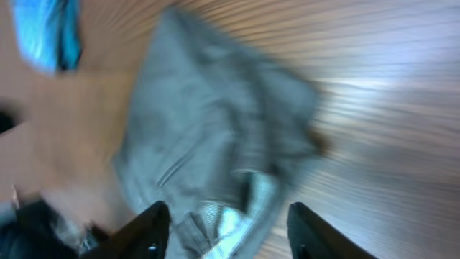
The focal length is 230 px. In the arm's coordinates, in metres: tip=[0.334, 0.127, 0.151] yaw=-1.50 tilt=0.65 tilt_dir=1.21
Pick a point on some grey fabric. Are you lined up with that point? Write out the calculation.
Grey fabric: at (216, 153)
Going straight down, the gripper lands at: (323, 141)
Offset right in the picture ≈ -0.105 m
Offset up in the picture ≈ -0.022 m
Picture right, in the arm's axes = (cos(yaw), sin(yaw)) = (cos(-1.50), sin(-1.50)) = (0.071, -0.997)
Picture up, in the arm's axes = (-sin(yaw), cos(yaw)) = (0.997, 0.071)
Move = offset right × picture right + offset up × picture up = -0.105 × (0.071, -0.997) + (-0.022) × (0.997, 0.071) = (-0.029, 0.103) m
Target = tip + move = (0.334, 0.127) + (-0.029, 0.103) = (0.305, 0.230) m
Length of the move = √((-0.029)² + 0.103²) = 0.107 m
Lined up (within 0.02 m)? 0.107 ≥ 0.02, so no
